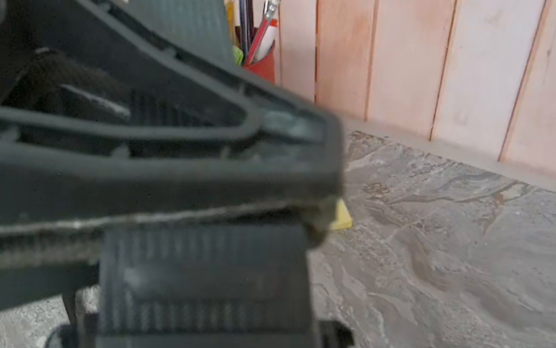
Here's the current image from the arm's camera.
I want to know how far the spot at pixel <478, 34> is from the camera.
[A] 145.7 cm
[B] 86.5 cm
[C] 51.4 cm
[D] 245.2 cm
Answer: C
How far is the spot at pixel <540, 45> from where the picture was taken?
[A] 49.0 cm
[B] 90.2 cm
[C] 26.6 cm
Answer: A
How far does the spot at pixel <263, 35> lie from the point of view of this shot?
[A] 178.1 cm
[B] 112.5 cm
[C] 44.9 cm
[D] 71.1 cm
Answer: C
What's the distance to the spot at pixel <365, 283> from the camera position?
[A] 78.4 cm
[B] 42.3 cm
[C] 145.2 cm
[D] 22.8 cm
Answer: B
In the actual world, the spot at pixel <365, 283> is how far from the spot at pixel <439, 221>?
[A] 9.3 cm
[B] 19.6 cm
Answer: A
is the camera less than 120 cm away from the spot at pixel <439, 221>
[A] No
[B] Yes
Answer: B
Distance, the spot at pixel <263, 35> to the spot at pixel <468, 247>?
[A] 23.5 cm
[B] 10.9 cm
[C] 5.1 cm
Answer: A
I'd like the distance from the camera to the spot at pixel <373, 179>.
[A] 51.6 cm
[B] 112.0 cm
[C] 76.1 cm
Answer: A
